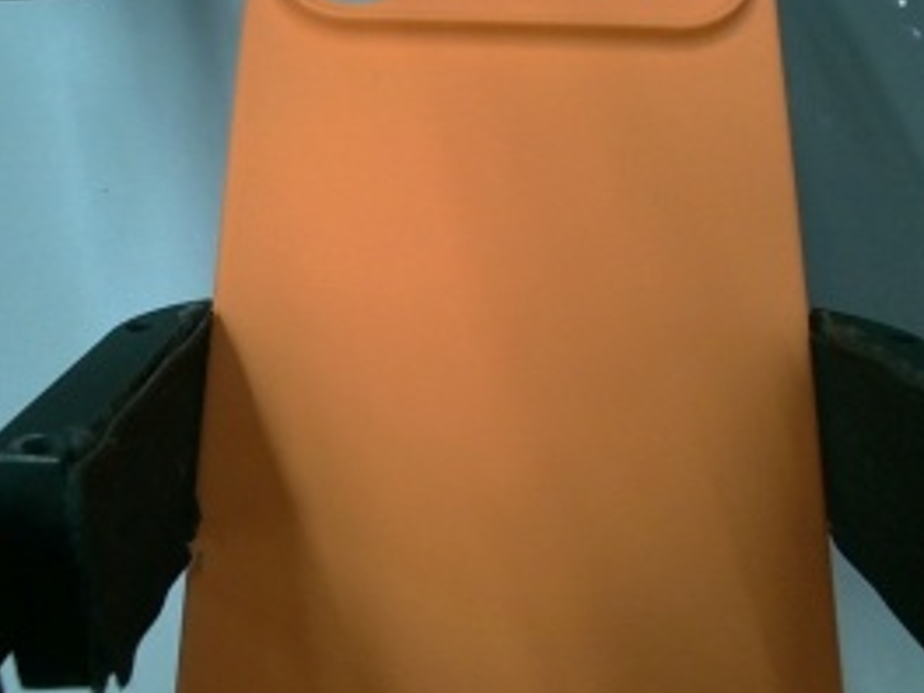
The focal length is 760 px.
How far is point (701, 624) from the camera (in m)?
0.074
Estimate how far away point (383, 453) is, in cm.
7.8
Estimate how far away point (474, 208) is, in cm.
8.4
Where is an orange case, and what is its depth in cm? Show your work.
Pixel: (516, 530)
Edge pixels: (218, 290), (803, 290)
Size in pixels = 803 - 218 = 585 px
Physical size ≈ 6.4 cm
Distance from the camera = focal length × physical size / size in pixels = 760 × 6.4 / 585 = 8.3 cm
